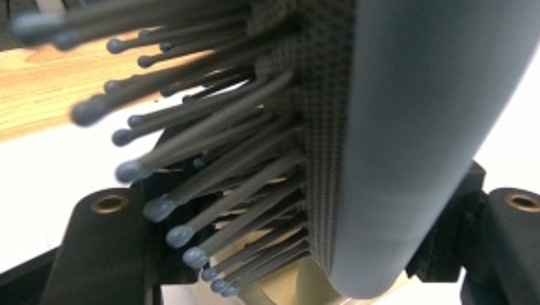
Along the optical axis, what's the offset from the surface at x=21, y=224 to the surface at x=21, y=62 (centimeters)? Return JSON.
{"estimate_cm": 8.4}
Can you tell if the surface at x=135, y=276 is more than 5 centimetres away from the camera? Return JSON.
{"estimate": true}
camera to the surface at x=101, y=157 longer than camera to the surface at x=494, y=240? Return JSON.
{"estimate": true}
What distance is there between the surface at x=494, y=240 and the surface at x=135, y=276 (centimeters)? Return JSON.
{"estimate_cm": 6.3}
